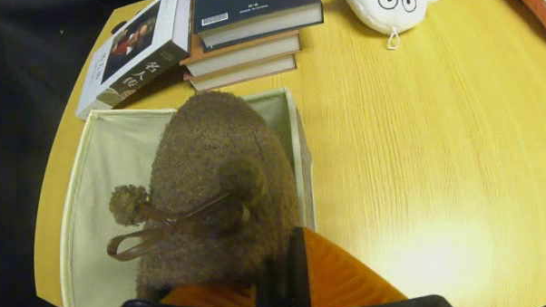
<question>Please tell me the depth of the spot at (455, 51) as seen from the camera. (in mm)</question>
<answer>381mm</answer>
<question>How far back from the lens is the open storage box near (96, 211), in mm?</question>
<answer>262mm</answer>
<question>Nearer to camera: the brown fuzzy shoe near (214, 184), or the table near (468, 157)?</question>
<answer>The brown fuzzy shoe</answer>
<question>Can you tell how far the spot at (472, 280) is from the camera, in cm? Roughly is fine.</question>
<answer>26cm</answer>
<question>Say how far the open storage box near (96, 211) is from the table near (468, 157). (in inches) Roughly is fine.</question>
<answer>17in</answer>
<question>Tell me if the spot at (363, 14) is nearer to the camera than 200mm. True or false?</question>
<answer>False</answer>
